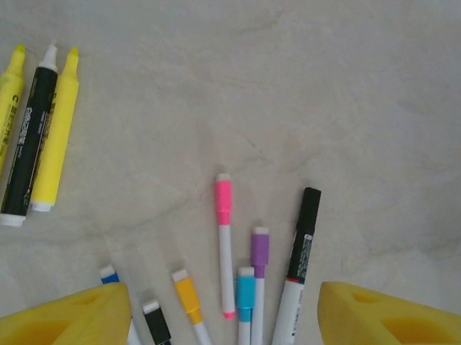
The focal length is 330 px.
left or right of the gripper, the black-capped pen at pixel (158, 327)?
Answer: left
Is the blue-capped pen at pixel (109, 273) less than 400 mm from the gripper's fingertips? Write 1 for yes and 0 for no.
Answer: 1
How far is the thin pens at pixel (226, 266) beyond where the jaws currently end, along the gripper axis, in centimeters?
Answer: around 13.4 cm
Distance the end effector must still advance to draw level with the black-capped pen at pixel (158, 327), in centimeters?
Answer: around 9.7 cm
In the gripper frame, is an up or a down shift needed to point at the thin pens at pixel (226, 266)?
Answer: down
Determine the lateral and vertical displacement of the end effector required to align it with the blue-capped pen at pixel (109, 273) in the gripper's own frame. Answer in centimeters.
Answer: left: 8.0 cm / down: 9.4 cm
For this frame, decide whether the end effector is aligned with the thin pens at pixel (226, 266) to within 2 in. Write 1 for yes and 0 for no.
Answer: 0
